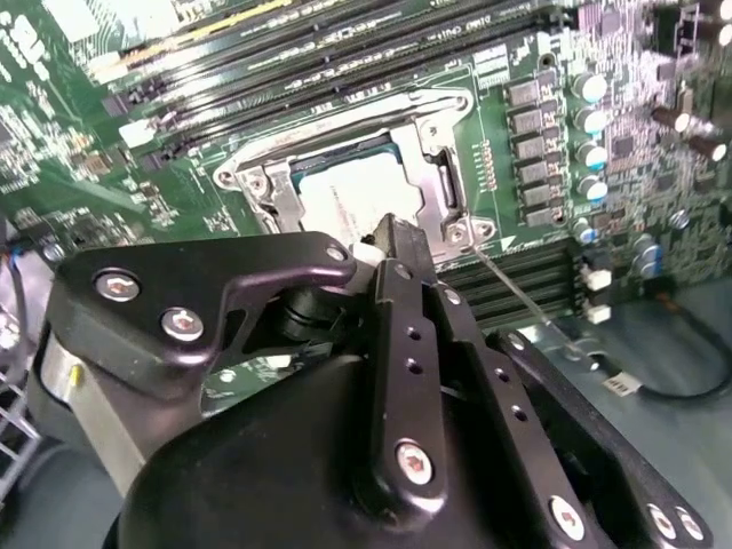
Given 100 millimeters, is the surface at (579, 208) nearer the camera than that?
no
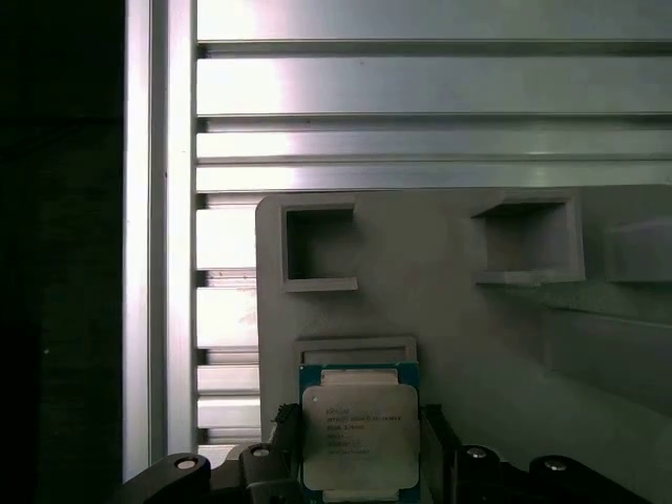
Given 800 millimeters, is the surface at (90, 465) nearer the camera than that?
no
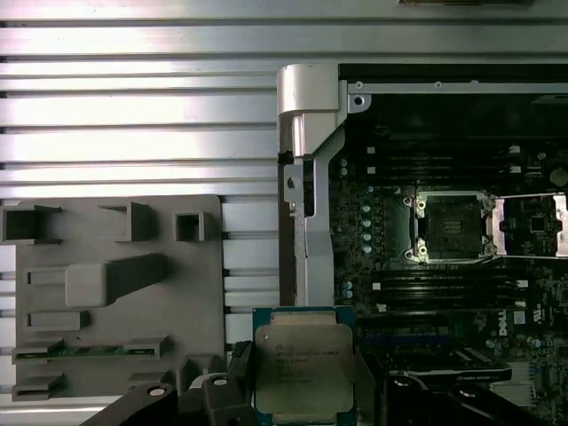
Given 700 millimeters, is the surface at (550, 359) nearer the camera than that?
yes
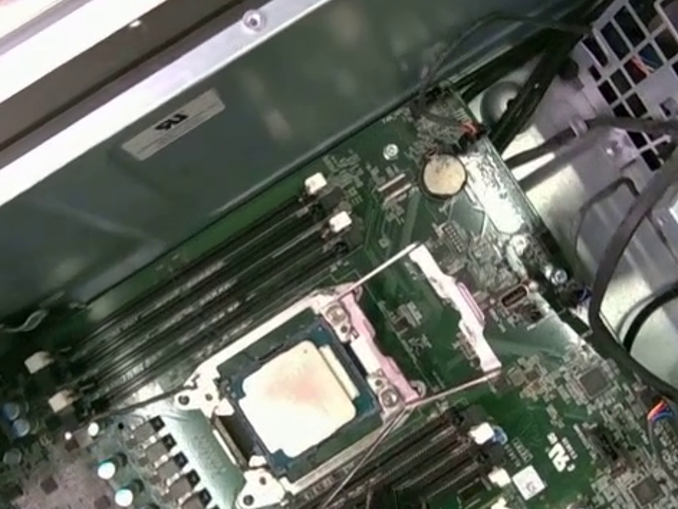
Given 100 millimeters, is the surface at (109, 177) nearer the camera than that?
no
